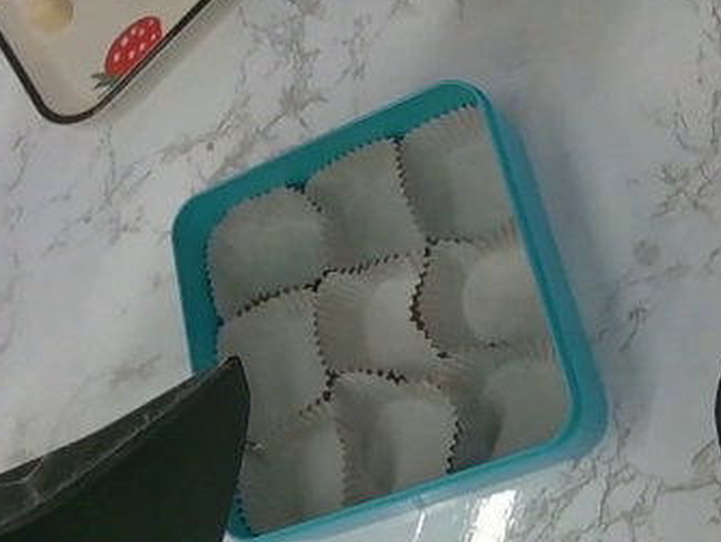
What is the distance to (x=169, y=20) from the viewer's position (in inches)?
23.00

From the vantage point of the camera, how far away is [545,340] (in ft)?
1.306

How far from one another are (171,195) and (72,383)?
5.15 inches

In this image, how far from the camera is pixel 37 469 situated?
0.104 m

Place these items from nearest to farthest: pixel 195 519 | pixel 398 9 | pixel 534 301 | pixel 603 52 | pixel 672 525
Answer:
pixel 195 519 < pixel 672 525 < pixel 534 301 < pixel 603 52 < pixel 398 9

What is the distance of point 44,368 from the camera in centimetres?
56.4

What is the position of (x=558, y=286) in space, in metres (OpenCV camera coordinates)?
(0.090, 0.007, 0.377)

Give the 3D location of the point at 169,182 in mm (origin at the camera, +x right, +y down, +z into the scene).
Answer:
(-117, -56, 553)

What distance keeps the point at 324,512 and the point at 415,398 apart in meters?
0.073

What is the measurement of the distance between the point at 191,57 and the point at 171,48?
1.9 cm

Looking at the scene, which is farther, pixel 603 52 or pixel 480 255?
pixel 603 52

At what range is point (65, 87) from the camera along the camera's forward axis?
61.4 cm

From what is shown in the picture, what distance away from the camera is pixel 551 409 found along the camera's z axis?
0.391 meters

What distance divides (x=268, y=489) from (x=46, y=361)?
20.5cm

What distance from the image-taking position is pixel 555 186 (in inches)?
16.88

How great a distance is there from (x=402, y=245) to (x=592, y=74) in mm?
136

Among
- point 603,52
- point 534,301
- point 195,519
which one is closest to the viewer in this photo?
point 195,519

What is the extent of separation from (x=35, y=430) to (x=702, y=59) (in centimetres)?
45.0

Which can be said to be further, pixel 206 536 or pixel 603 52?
pixel 603 52

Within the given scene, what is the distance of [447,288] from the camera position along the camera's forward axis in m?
0.411

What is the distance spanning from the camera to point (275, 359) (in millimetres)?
451

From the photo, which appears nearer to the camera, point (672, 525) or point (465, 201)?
point (672, 525)

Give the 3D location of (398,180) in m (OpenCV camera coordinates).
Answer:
(0.021, -0.047, 0.438)
